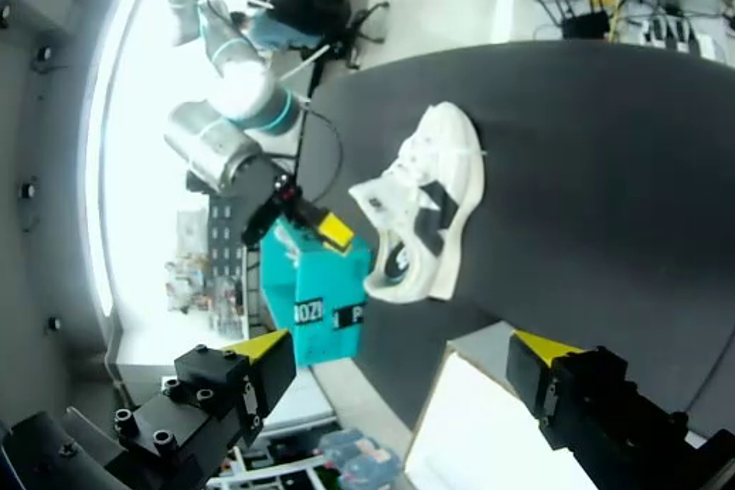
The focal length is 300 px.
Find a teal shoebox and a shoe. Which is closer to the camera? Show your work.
Teal shoebox: pixel (312, 285), depth ≈ 55.2 cm
Shoe: pixel (419, 204), depth ≈ 37.8 cm
Depths: 37.8 < 55.2
Answer: shoe
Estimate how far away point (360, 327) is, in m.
0.66
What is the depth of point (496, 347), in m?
0.30
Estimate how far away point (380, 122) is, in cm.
60.7
